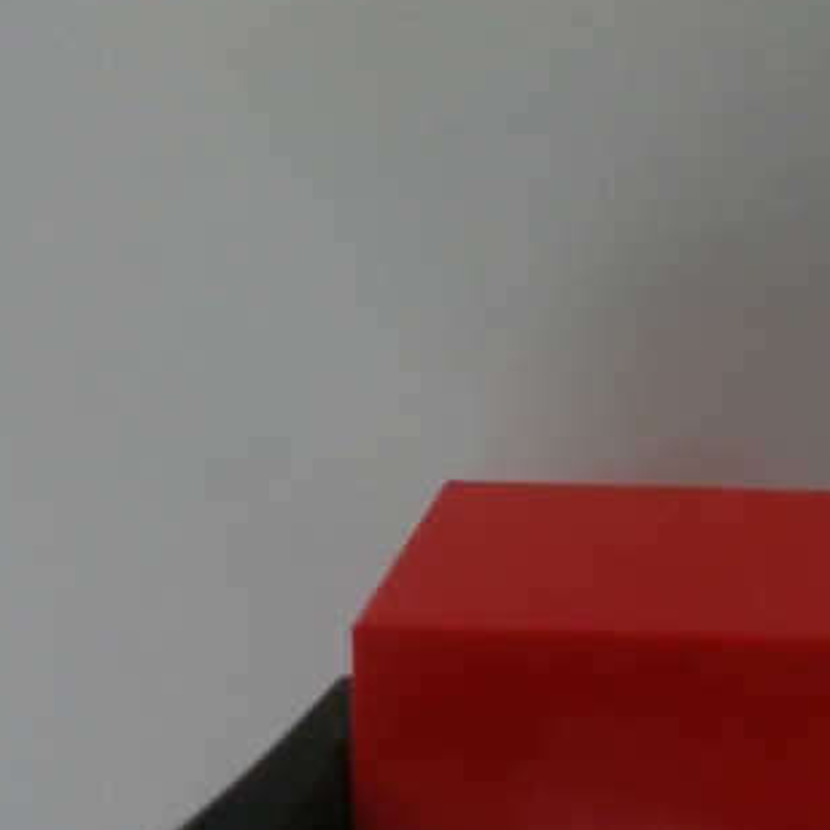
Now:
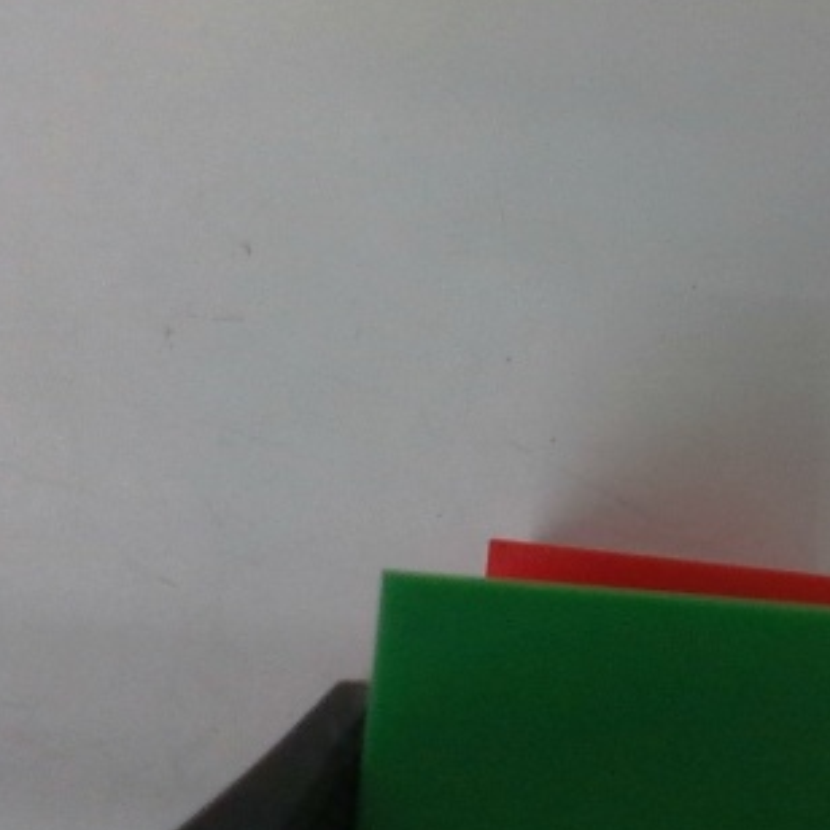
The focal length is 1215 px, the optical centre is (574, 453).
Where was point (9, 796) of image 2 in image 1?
out of view
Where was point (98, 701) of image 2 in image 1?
out of view
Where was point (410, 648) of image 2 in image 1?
moved
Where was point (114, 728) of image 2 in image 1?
out of view
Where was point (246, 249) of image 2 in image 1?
out of view
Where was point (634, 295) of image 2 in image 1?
out of view
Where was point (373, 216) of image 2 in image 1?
out of view
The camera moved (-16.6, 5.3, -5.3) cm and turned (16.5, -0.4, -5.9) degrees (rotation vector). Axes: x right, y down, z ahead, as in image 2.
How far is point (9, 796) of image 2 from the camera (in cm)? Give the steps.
Same point in image 1: out of view, so can't triangulate
Depth by eye: about 19.8 cm
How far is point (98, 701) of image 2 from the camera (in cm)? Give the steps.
Same point in image 1: out of view, so can't triangulate
Depth by eye: about 20.0 cm
